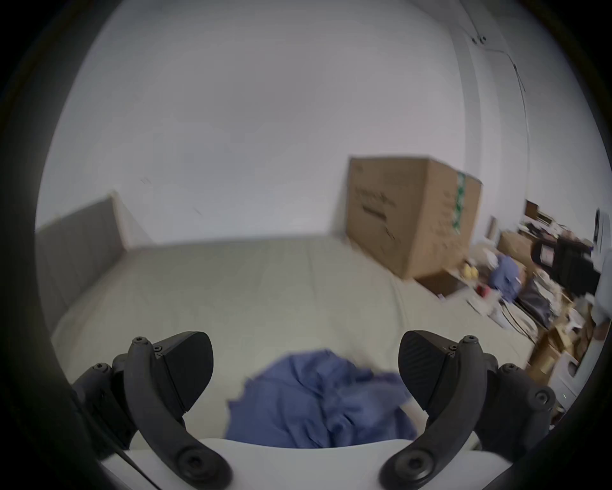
Operator: What's the z-distance of the point at <236, 156> from the camera?
Robot: 862 mm
Operator: What's the z-distance of the point at <193, 137> from the camera?
Robot: 742 mm
Operator: What's the z-distance of the point at <422, 148> from the camera?
Robot: 1155 mm
Operator: What's the z-distance of the point at <321, 122> from the camera?
Robot: 910 mm
Operator: What's the z-distance of the point at <304, 257> from the camera?
Robot: 880 mm
Operator: What's the z-distance of the point at <218, 346> from the camera?
Robot: 381 mm
